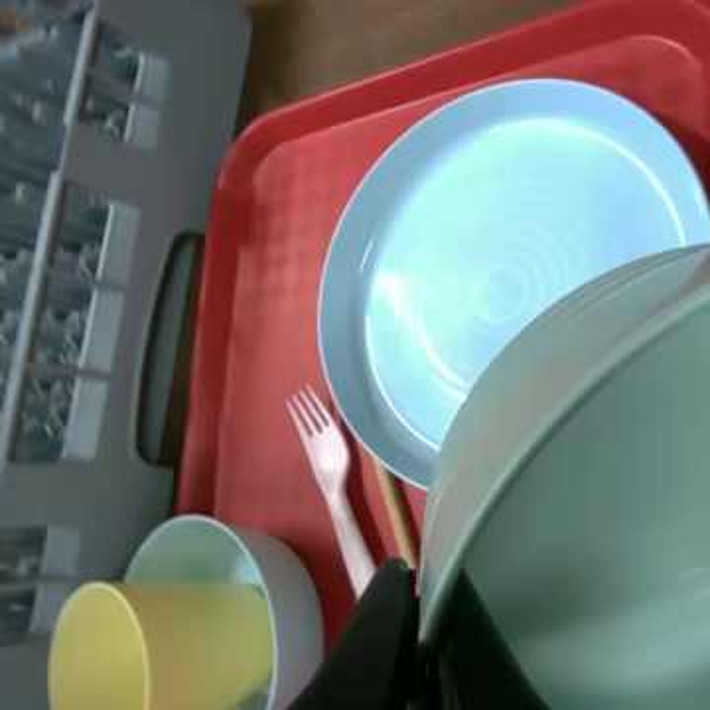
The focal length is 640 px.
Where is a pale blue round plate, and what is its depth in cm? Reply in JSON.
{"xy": [533, 188], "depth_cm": 28.8}
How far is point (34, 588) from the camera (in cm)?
34.4
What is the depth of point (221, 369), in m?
0.39
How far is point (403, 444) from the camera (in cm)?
29.7
